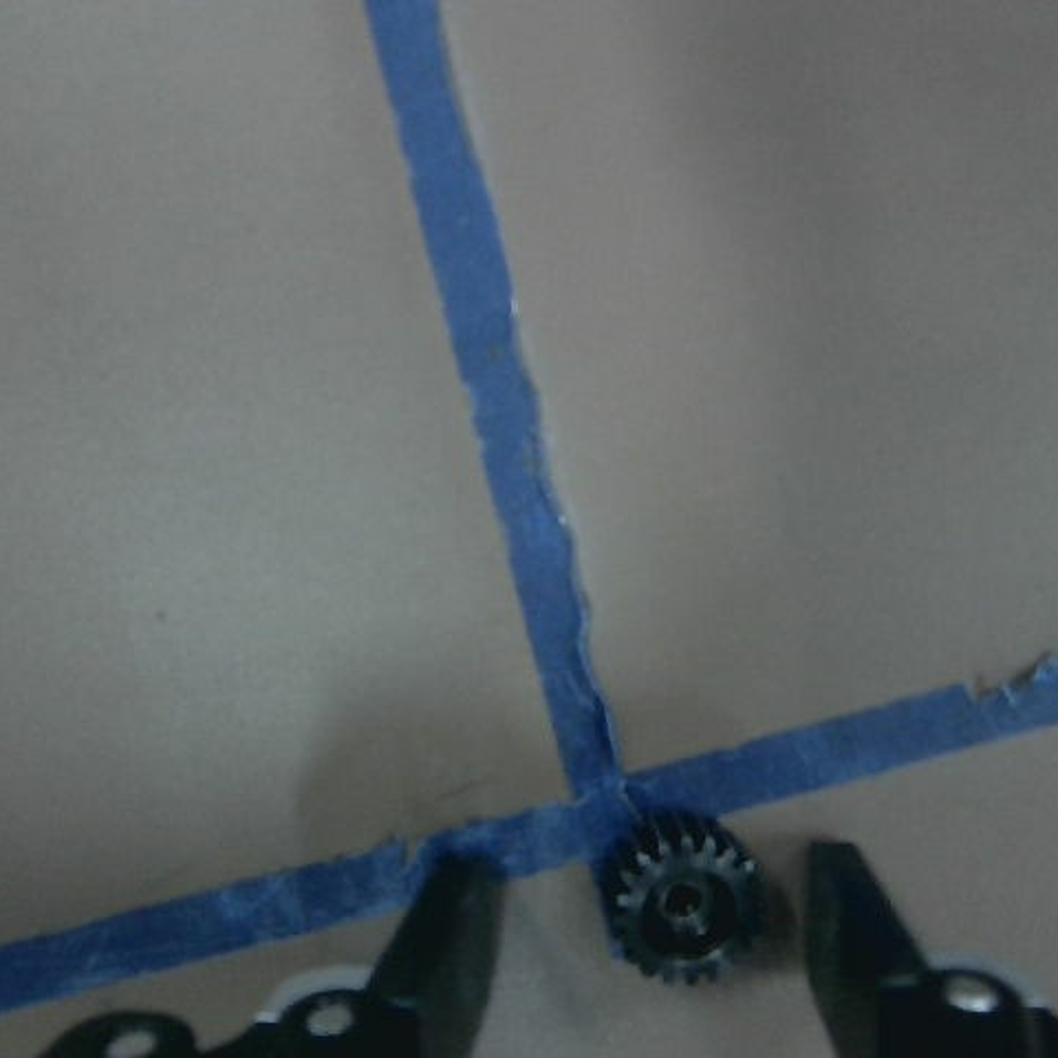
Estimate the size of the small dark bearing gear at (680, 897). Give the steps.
True size ~ 2.3 cm
Edges: (624, 954), (738, 841)
Size in pixels = sqrt((738 - 624)**2 + (954 - 841)**2) = 161 px
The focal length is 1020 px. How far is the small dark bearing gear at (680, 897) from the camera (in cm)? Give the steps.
Depth = focal length * true size / size in pixels = 1020 * 2.3 / 161 = 14.6 cm
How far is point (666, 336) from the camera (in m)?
0.141
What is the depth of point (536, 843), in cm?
14.9
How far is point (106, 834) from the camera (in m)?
0.145
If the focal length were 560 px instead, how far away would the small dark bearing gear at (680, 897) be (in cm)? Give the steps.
Depth = focal length * true size / size in pixels = 560 * 2.3 / 161 = 8.0 cm
